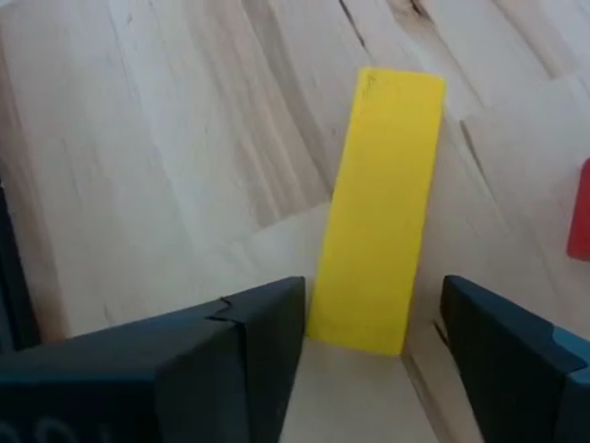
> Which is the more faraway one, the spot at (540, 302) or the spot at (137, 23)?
the spot at (137, 23)
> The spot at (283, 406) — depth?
approximately 8.2cm
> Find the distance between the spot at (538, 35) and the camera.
approximately 11.6cm
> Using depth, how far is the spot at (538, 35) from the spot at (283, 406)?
approximately 12.8cm
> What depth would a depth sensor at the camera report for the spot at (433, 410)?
approximately 9.8cm
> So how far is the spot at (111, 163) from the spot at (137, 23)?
approximately 5.1cm
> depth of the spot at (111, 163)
approximately 13.2cm
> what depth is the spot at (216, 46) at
approximately 13.5cm
